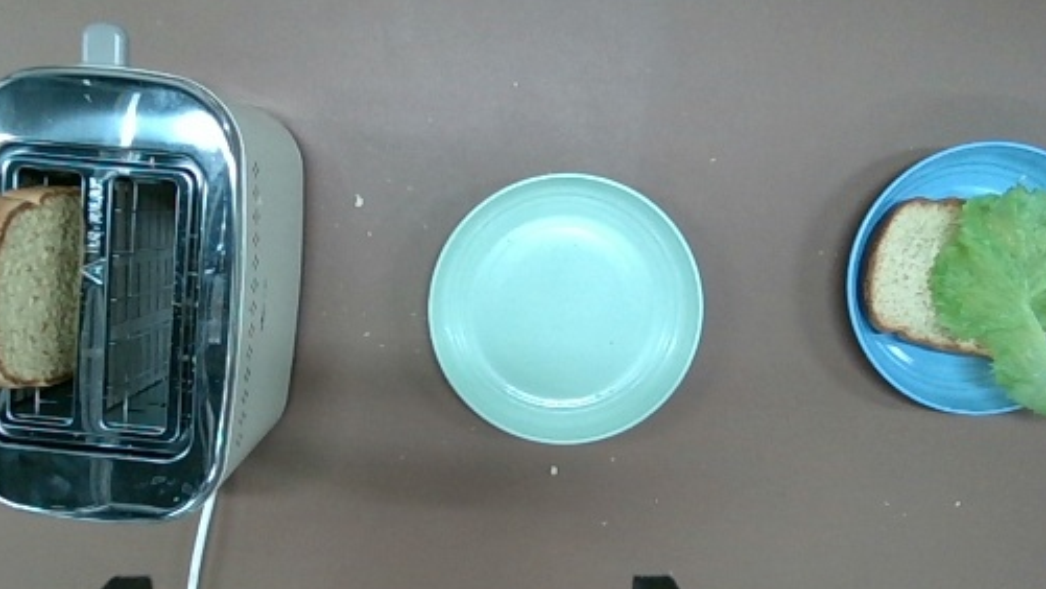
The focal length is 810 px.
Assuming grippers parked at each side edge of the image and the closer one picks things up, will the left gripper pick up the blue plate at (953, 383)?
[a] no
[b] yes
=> a
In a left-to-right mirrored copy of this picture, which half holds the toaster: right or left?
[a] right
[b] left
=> a
